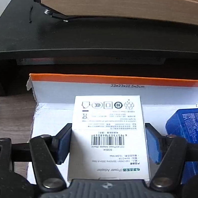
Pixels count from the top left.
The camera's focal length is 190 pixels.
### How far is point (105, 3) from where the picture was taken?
20.7 cm

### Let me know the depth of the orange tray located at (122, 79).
20.7 cm

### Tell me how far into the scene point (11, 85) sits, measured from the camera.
24.5 cm

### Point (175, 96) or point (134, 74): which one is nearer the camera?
point (175, 96)

